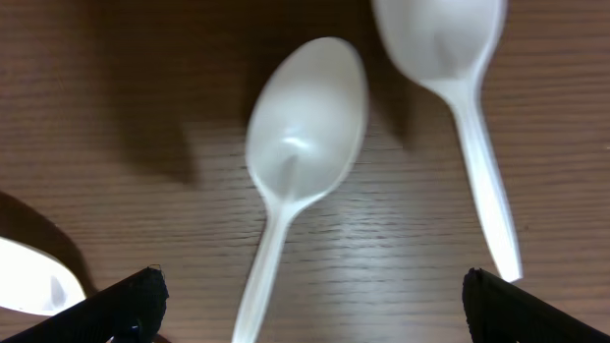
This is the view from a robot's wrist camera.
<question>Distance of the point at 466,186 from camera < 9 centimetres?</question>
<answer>no</answer>
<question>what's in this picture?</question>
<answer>a few white plastic spoons are lying on a dark brown wooden surface, with black gripper tips at the bottom corners.</answer>
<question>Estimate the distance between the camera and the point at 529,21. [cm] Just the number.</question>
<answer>10.8</answer>
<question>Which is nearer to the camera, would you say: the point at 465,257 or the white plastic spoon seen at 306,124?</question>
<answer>white plastic spoon seen at 306,124</answer>
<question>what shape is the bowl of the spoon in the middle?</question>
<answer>it's oval.</answer>
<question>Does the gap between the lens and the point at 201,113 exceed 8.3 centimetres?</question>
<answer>yes</answer>
